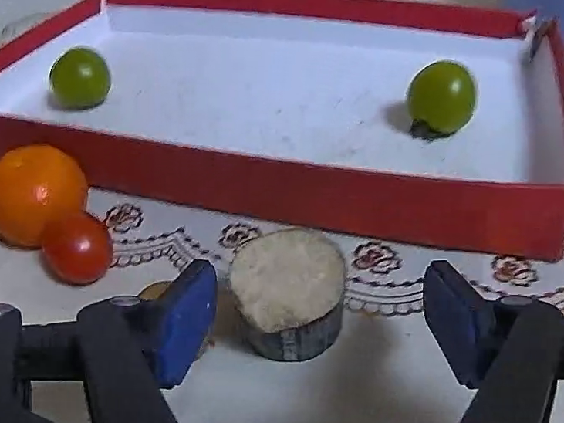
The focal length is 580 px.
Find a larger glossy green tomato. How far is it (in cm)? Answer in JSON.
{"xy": [444, 89], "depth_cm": 27.1}
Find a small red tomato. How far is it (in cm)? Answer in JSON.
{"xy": [75, 241], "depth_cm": 19.0}
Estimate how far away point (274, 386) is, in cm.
16.2
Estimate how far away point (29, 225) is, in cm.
20.0
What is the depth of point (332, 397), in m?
0.159
